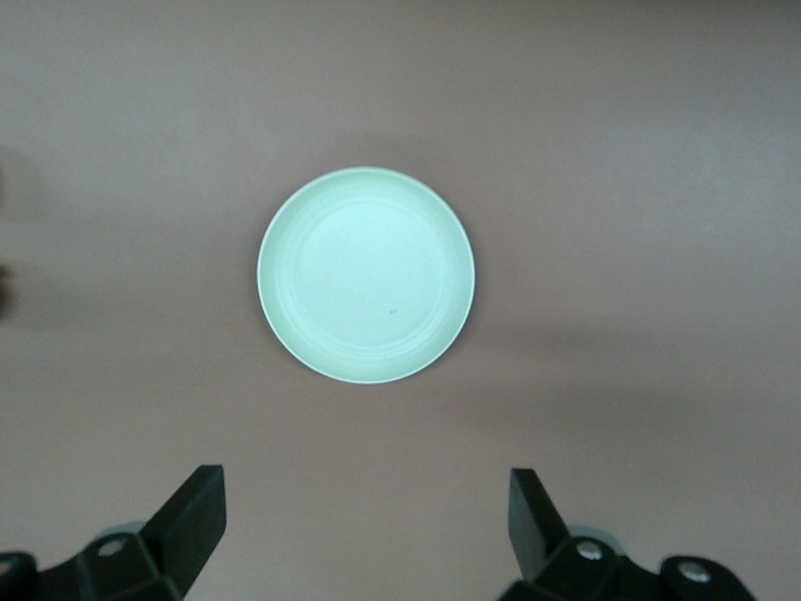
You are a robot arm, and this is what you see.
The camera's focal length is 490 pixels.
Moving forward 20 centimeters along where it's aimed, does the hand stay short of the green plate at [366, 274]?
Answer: yes
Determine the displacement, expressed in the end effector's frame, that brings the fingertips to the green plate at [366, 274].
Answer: left 2.6 centimeters; up 4.7 centimeters; forward 36.6 centimeters
